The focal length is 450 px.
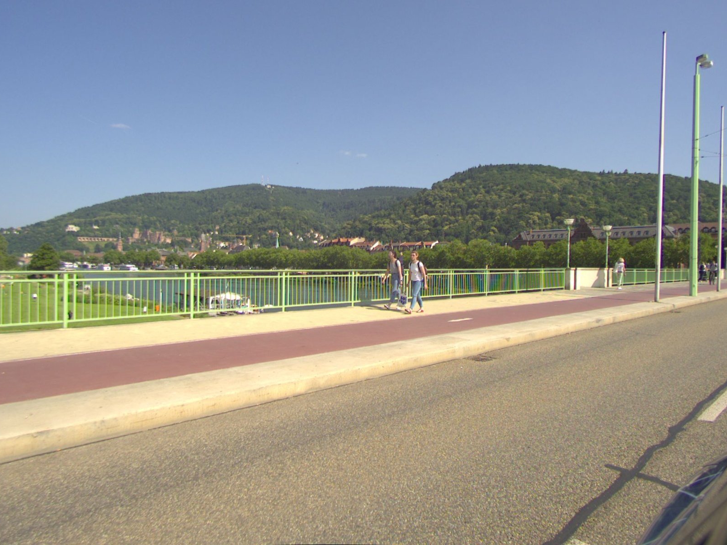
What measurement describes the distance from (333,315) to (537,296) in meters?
10.2

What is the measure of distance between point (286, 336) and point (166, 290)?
10.8 ft

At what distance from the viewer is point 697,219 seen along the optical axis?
22.1m

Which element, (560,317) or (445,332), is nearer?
(445,332)

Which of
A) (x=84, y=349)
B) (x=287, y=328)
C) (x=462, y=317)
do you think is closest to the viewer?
(x=84, y=349)

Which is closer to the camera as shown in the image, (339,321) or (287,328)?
(287,328)

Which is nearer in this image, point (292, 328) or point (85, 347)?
point (85, 347)

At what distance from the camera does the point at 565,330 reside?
1054cm

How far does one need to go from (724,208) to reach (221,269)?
28280mm

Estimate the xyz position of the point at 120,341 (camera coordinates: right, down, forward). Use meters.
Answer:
(-3.94, 1.07, 7.05)

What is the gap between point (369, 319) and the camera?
1030 centimetres

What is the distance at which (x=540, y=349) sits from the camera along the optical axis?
8477 millimetres

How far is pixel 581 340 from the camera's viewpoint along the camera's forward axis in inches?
372

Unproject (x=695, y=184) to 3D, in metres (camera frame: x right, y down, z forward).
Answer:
(15.39, -3.93, 22.16)

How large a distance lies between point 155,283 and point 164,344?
2784 millimetres

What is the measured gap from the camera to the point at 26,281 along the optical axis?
7.43m

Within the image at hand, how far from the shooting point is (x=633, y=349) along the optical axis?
8.53 meters

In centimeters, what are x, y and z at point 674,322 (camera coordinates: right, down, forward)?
(823, 128, 1268)

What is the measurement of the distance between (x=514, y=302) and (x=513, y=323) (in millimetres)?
5226

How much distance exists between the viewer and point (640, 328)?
1141 centimetres

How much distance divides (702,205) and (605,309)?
40.9ft

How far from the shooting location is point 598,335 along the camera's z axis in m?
10.2

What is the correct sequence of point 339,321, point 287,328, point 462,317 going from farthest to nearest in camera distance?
point 462,317
point 339,321
point 287,328
